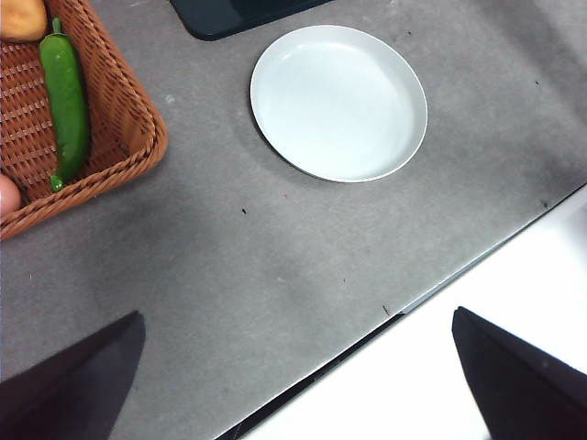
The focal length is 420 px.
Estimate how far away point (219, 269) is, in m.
0.365
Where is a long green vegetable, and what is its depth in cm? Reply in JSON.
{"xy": [69, 101], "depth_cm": 35.5}
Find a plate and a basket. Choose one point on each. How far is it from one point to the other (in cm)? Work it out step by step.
Plate: at (339, 101), depth: about 44.4 cm
Basket: at (119, 101), depth: about 35.0 cm
Gap in the image plane: about 19.5 cm
Depth gap = 44.4 - 35.0 = 9.4 cm
Straight-line distance = sqrt(gap in the image plane^2 + depth gap^2) = sqrt(19.5^2 + 9.4^2) = 21.6 cm
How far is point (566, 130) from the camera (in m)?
0.489
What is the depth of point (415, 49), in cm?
49.0
